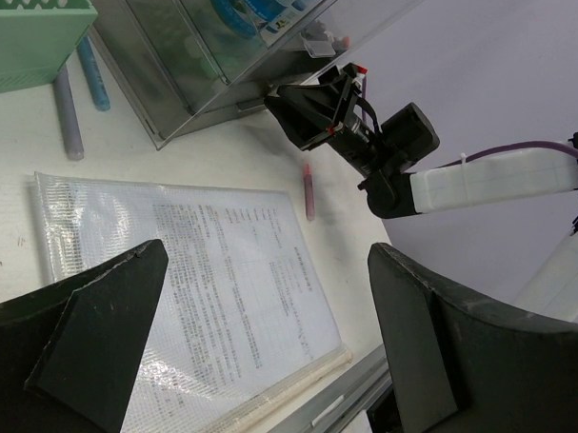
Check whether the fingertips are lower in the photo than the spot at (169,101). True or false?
true

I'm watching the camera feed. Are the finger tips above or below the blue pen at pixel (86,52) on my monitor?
below

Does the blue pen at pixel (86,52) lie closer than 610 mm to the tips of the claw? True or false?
true

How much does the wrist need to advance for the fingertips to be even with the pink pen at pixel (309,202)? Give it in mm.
284 mm

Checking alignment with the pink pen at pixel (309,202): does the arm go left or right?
right

